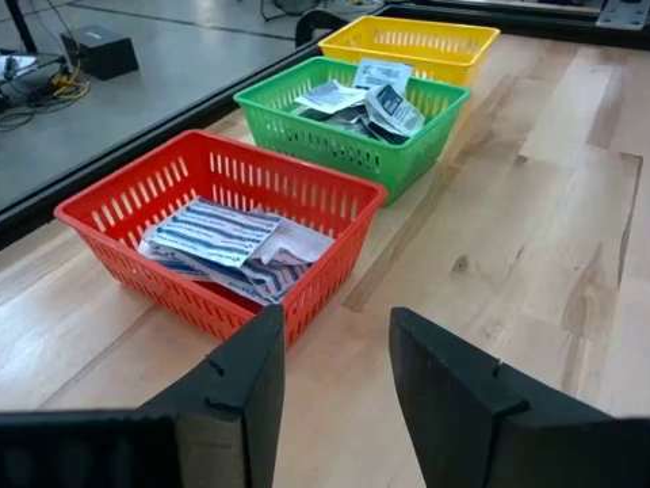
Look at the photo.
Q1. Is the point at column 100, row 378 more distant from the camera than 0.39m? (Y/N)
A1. N

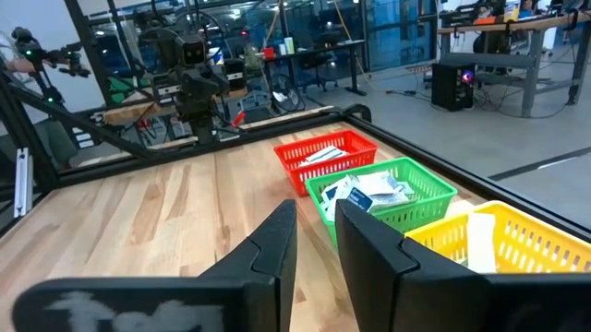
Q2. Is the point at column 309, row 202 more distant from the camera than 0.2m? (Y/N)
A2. Y

